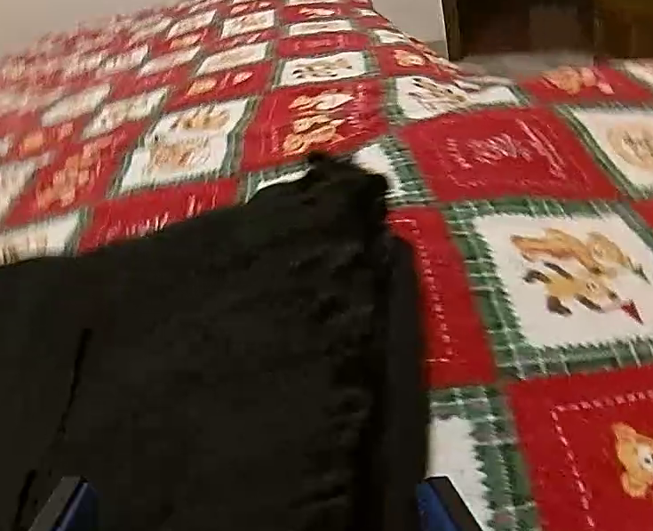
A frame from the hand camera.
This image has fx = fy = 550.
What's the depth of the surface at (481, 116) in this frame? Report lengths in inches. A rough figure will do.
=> 12 in
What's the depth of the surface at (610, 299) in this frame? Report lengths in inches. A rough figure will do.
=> 7 in
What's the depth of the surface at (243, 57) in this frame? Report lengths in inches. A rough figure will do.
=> 22 in
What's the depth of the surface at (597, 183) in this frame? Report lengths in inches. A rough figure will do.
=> 9 in
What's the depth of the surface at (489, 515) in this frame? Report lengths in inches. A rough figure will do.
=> 5 in
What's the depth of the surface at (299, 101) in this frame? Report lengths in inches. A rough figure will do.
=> 16 in
